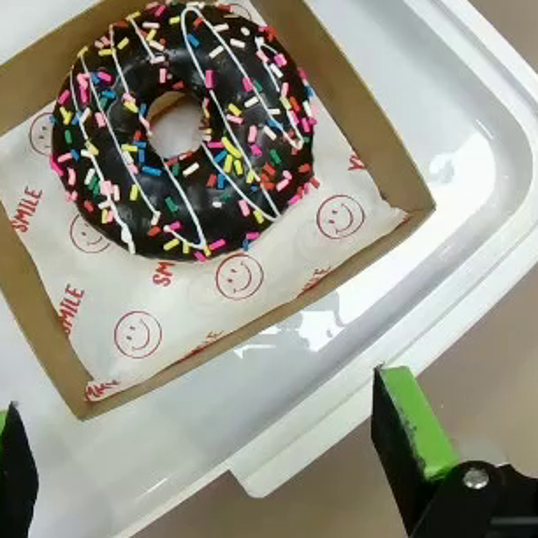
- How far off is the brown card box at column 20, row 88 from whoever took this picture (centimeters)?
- 24.2 centimeters
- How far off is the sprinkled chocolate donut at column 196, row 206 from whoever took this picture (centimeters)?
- 20.9 centimeters
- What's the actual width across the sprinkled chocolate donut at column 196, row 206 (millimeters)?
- 90 millimeters
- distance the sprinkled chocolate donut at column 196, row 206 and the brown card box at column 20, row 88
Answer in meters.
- 0.088 meters
